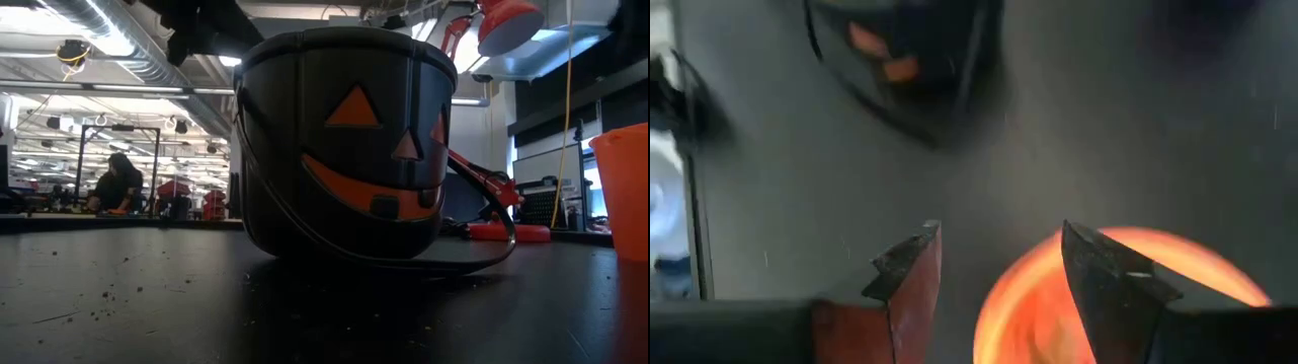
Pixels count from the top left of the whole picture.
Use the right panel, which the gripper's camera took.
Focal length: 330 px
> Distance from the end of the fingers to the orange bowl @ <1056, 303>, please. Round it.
~18 cm
